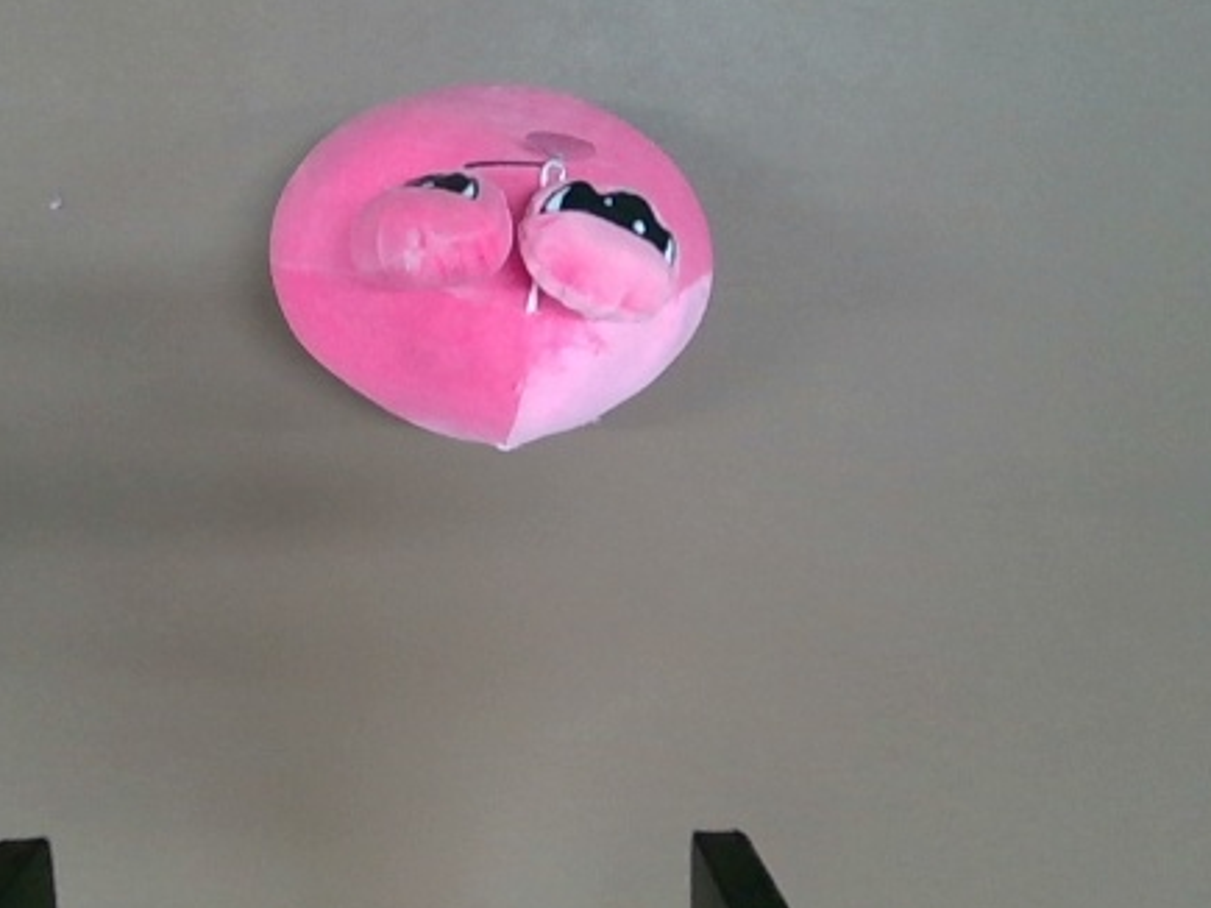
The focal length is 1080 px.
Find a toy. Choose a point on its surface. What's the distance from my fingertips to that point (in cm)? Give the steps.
Where the fingertips would meet: at (375, 850), depth ≈ 16.4 cm
Toy: at (491, 257), depth ≈ 35.3 cm
Ahead = object depth - fingertip depth = 35.3 - 16.4 = 18.9 cm
Right of the fingertips ≈ 2.6 cm
Down from the fingertips ≈ -12.5 cm
Total distance = √(ahead² + right² + down²) = √(18.9² + 2.6² + (-12.5)²) = 22.8 cm
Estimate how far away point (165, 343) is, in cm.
55.7
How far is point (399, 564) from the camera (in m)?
0.59
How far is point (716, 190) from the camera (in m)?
0.53
